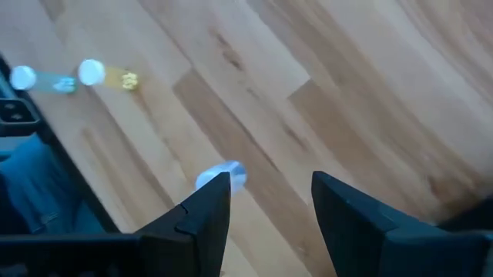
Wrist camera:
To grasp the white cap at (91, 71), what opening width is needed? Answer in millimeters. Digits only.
29
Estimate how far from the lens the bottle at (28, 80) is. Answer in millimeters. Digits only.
281
